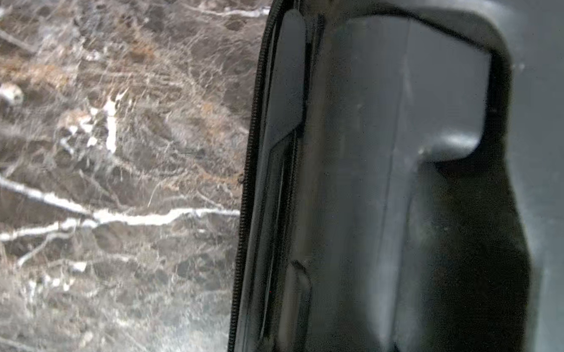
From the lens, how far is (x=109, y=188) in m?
0.255

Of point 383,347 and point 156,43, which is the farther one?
point 156,43

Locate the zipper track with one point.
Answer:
(246, 187)

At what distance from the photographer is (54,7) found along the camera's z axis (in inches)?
10.20

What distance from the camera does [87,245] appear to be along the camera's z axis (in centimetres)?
25.1

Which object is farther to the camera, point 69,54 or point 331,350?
point 69,54

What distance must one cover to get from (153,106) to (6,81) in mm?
103

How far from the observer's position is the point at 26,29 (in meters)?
0.256

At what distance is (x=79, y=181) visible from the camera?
25.3 centimetres

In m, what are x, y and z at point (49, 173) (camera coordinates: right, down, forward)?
(-0.179, -0.001, 0.251)

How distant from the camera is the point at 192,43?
26.8 cm

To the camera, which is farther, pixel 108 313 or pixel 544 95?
pixel 108 313

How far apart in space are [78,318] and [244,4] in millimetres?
286

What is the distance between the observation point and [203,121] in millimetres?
265

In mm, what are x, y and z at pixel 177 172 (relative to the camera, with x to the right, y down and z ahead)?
(-87, -2, 261)

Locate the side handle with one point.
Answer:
[381,162]

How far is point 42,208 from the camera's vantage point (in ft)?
0.817

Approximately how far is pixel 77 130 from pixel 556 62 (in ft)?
0.982

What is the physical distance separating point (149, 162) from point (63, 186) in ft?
0.212
